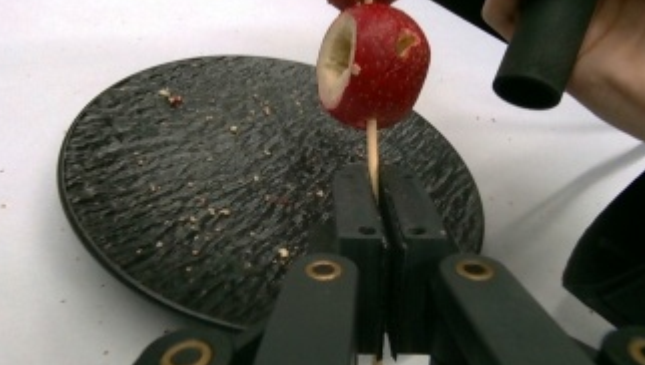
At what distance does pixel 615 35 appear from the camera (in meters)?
0.155

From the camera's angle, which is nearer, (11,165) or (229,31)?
(11,165)

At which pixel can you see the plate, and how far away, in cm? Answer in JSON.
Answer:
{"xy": [185, 177], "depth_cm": 21.2}

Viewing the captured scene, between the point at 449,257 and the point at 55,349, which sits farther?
the point at 55,349

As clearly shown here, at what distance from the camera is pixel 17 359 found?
0.146 m

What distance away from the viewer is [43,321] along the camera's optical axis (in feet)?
0.515

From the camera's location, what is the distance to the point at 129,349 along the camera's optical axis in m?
0.156

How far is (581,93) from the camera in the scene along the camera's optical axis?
0.520 feet

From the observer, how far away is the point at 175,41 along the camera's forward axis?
1.103ft

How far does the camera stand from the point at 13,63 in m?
0.269

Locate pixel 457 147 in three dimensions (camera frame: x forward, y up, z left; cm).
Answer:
(31.4, 2.5, -9.8)

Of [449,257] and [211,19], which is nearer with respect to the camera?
[449,257]

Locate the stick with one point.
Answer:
(369,147)

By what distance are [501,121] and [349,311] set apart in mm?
340

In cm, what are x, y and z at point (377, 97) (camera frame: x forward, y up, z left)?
(9.6, 1.9, -1.2)

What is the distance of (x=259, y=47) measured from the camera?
36.2 centimetres

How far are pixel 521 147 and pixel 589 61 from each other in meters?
0.190

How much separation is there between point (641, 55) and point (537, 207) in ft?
0.481

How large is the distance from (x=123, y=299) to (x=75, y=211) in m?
0.039
